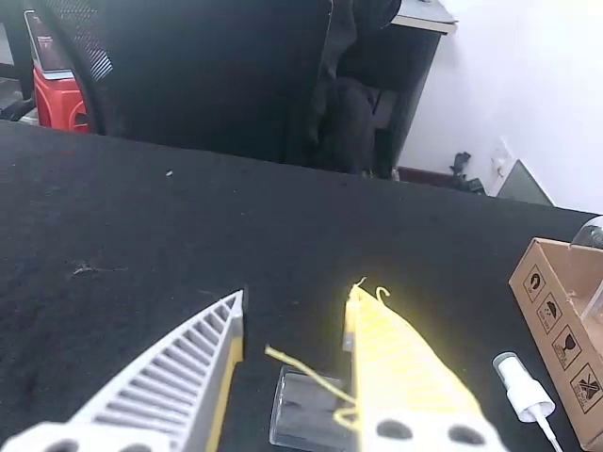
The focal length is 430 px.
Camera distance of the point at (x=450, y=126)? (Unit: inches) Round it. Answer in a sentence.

The camera sees the point at (x=450, y=126) at a depth of 64 inches.

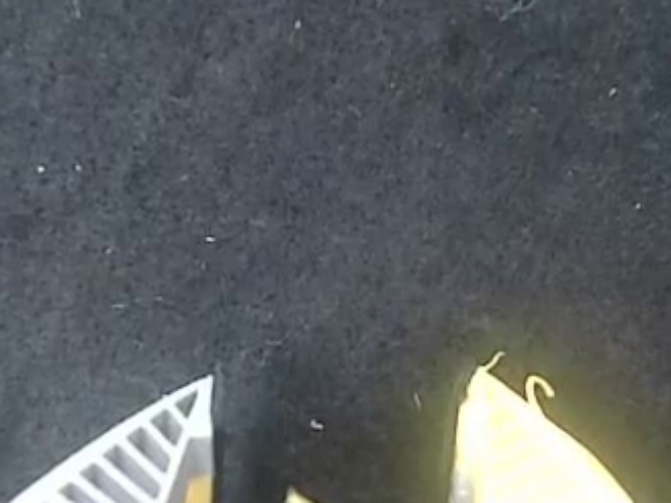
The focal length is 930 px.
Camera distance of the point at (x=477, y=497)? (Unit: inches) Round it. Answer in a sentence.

The camera sees the point at (x=477, y=497) at a depth of 4 inches.

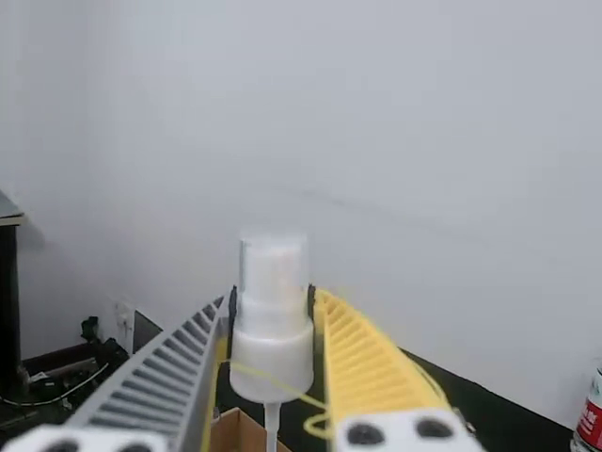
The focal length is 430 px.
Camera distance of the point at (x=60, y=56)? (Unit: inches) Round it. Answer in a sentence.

The camera sees the point at (x=60, y=56) at a depth of 40 inches.

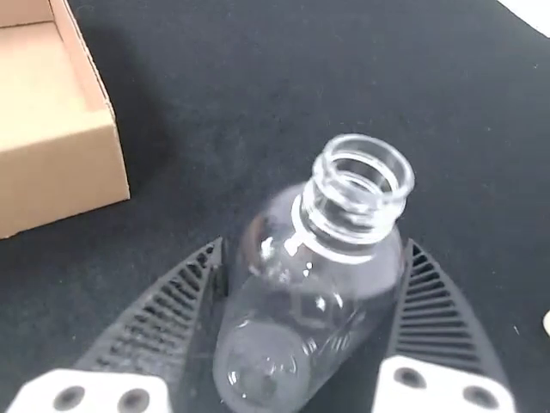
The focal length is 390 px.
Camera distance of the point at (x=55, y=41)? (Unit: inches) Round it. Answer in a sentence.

The camera sees the point at (x=55, y=41) at a depth of 9 inches.

